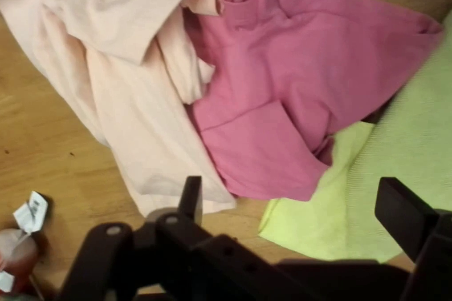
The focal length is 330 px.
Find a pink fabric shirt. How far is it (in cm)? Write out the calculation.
Pixel: (315, 49)
Opposite edges: (222, 14), (352, 123)
Apparent size = √((352 − 222)² + (123 − 14)²) = 170 px
Physical size ≈ 13.2 cm
Distance from the camera = focal length × physical size / apparent size = 330 × 13.2 / 170 = 25.6 cm
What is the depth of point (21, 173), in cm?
40.9
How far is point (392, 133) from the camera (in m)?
0.265
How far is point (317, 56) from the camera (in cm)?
24.8
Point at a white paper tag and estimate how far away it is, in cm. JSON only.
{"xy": [30, 212], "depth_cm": 41.7}
